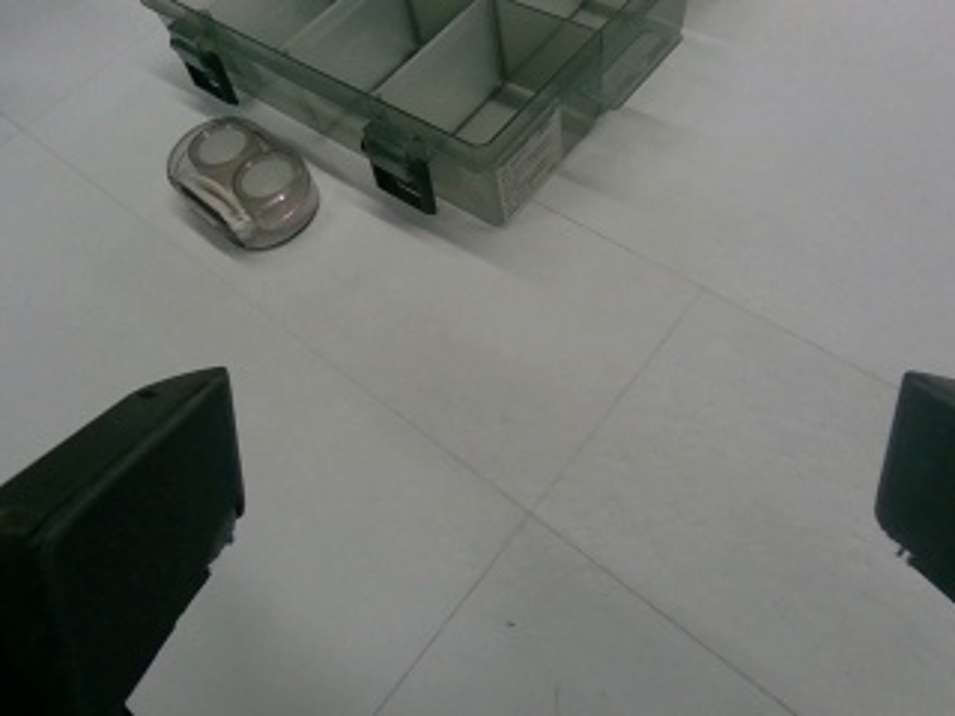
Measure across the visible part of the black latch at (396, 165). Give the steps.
Actual size ≈ 2.9 cm
Edge pixels: (361, 145), (431, 185)
Size in pixels = √((431 - 361)² + (185 - 145)²) = 81 px
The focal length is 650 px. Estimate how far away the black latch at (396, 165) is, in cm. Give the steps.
Distance = focal length · actual size / size in pixels = 650 · 2.9 / 81 = 23.3 cm
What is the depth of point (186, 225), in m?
0.259
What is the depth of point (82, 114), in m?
0.301
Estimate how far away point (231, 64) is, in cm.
26.7
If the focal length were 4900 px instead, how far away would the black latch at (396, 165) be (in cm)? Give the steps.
Distance = focal length · actual size / size in pixels = 4900 · 2.9 / 81 = 175.4 cm
